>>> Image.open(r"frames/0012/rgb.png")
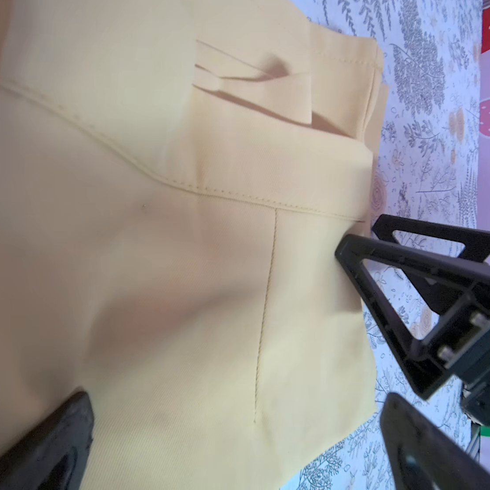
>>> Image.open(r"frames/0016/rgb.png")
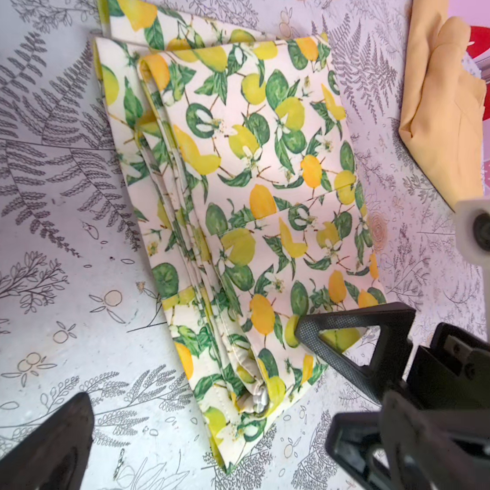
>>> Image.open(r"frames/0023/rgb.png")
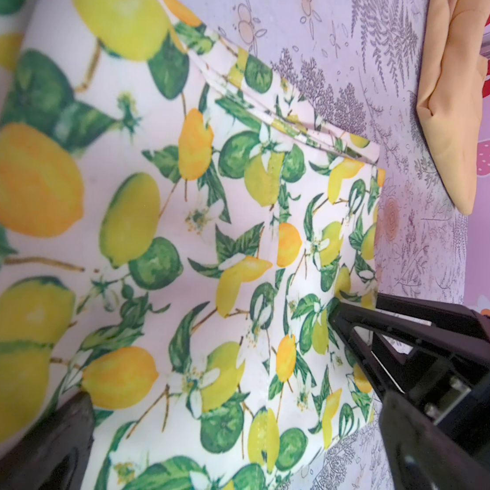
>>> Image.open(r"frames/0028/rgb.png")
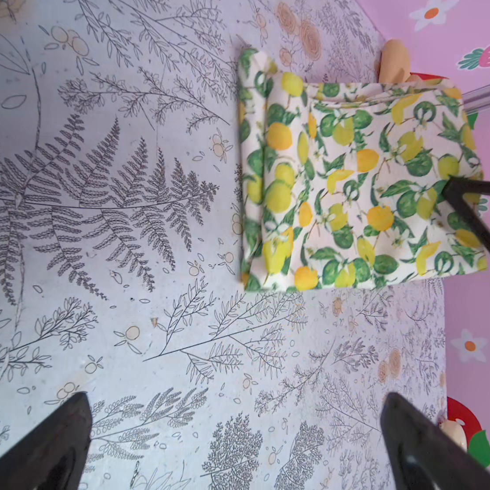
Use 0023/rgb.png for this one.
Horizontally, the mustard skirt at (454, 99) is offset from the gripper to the right.
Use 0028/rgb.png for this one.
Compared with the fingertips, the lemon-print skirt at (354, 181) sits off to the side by eleven centimetres to the right.
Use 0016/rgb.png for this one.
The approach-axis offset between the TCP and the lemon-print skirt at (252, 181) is twelve centimetres.
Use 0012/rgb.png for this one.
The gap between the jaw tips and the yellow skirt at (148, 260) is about six centimetres.
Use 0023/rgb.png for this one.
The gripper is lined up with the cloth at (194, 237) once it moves two centimetres to the left and four centimetres up.
